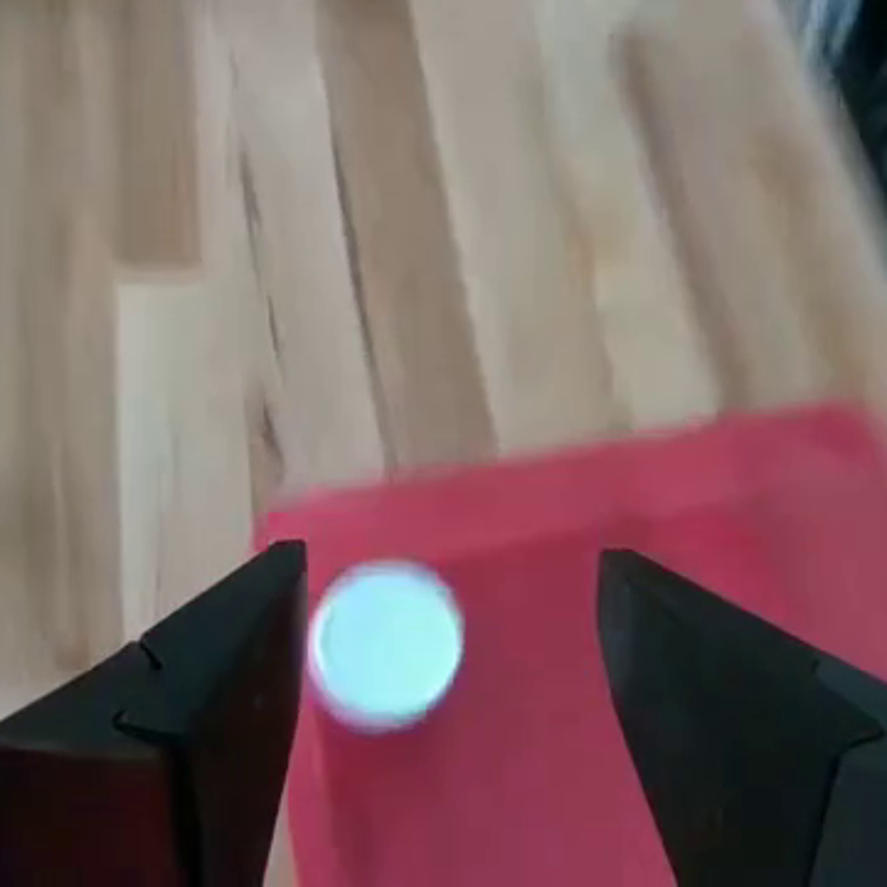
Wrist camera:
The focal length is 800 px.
Question: In this image, is the tray at (757, 516) less than 50 centimetres from the tips of the fingers?
Answer: yes

Question: What is the Euclidean distance from the gripper fingertips to the white pill bottle at (388, 644)? [cm]
Answer: 8.8 centimetres

